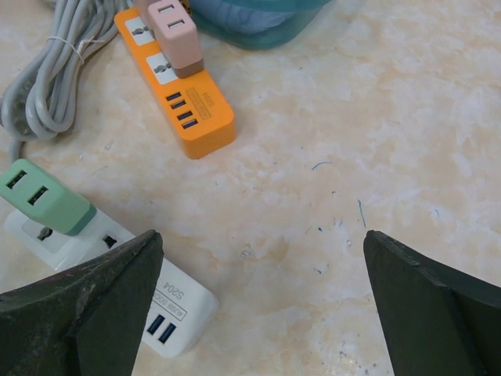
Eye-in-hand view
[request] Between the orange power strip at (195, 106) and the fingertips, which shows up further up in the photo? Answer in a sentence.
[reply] The orange power strip at (195, 106) is further up in the photo.
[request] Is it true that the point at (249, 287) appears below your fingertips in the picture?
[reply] Yes.
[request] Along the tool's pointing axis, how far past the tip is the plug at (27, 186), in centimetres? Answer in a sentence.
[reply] The forward offset of the plug at (27, 186) from the gripper's fingertips along the tool axis is 5.0 cm.
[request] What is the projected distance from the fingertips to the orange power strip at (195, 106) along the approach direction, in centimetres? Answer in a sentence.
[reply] The gripper's remaining advance to be level with the orange power strip at (195, 106) is 15.3 cm.
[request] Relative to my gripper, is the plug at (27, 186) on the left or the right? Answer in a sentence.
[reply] Relative to my fingers, the plug at (27, 186) is on my left.
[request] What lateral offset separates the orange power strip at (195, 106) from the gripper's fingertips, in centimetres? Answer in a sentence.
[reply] For the fingers to line up with the orange power strip at (195, 106), the hand should shift 6.2 cm to the left.
